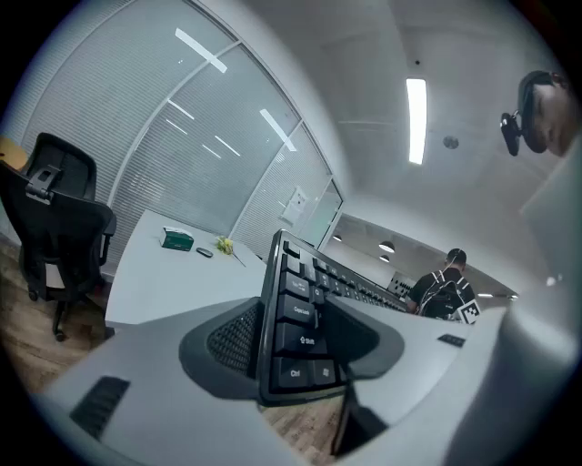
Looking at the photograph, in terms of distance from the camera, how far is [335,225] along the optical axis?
2666mm

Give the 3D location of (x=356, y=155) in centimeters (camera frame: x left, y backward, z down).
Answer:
(-114.0, -209.7, -137.3)

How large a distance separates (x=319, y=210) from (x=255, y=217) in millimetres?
1128

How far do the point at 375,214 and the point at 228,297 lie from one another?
2840 millimetres

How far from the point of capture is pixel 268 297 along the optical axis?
0.092 meters

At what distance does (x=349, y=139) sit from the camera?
1.766 metres

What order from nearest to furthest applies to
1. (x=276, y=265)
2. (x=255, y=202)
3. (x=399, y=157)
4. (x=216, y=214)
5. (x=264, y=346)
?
(x=264, y=346) < (x=276, y=265) < (x=216, y=214) < (x=255, y=202) < (x=399, y=157)

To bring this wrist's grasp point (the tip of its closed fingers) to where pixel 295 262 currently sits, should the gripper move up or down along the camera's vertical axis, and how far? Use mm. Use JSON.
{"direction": "up", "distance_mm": 29}

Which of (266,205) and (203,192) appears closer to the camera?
(203,192)

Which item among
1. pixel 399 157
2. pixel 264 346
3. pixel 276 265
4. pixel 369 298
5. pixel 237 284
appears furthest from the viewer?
pixel 399 157

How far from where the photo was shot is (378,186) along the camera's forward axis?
2.594 metres

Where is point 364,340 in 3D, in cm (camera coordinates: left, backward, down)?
(-3.6, -5.3, 5.4)

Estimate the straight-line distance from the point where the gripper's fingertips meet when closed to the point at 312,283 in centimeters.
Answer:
1.4

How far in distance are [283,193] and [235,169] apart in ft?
1.888

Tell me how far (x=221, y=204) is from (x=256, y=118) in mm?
720

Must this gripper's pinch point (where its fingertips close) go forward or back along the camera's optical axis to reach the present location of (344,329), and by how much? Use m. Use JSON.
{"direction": "back", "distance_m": 0.041}

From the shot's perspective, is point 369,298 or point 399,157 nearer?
point 369,298

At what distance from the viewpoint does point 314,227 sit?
7.203ft

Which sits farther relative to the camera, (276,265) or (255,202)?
(255,202)

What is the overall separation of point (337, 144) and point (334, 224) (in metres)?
1.463

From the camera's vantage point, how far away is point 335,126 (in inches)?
56.66

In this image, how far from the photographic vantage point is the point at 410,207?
2.160 metres

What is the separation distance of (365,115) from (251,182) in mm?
2111

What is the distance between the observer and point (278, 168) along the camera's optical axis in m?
1.219

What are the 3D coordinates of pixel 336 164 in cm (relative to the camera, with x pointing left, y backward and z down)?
(-63.4, -181.3, -99.5)

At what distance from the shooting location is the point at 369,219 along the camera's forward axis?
2493 mm

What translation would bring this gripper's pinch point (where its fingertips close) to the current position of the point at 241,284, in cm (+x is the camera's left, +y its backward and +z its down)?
(23.8, -47.1, 18.0)
